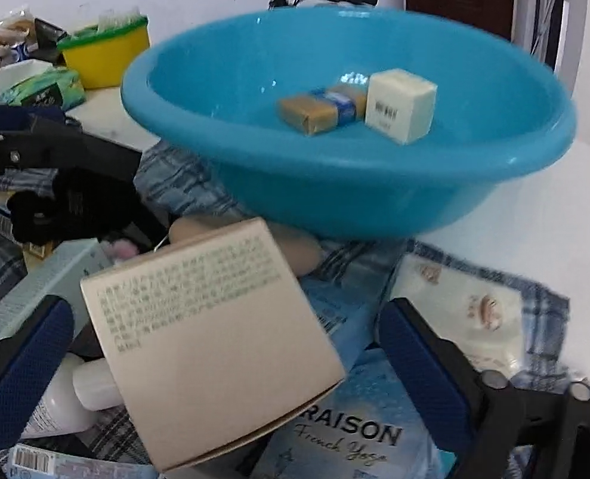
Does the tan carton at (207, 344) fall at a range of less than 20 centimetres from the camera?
Yes
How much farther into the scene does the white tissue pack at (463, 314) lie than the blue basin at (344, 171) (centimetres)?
3.0 centimetres
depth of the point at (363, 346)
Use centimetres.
16.0 centimetres
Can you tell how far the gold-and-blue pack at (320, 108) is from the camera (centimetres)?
32.5 centimetres
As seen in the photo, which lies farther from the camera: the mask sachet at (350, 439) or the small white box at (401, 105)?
The small white box
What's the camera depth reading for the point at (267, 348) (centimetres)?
9.5 centimetres
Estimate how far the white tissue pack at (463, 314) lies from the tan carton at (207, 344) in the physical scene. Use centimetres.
13.0 centimetres
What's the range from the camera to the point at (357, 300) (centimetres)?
17.8 centimetres
